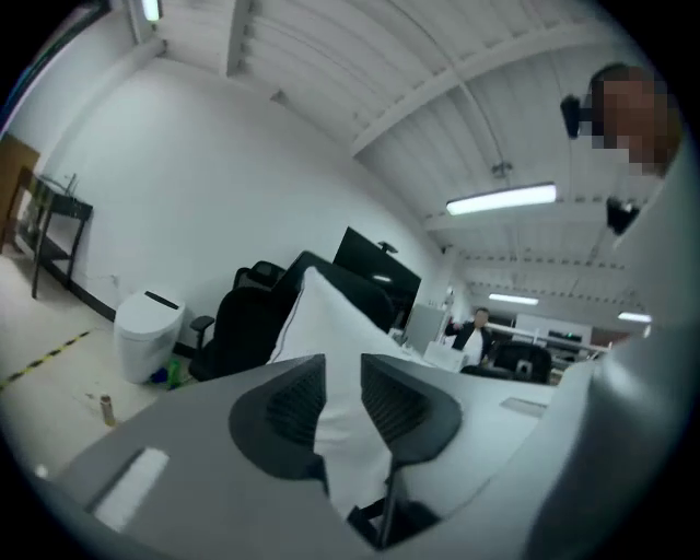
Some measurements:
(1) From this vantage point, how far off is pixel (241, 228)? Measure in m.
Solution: 1.290
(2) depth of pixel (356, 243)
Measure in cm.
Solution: 146.6
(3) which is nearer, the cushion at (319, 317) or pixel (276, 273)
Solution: cushion at (319, 317)
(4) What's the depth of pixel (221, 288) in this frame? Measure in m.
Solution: 1.243
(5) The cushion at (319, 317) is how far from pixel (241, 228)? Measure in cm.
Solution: 144.3
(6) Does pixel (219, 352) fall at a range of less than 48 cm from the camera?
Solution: Yep
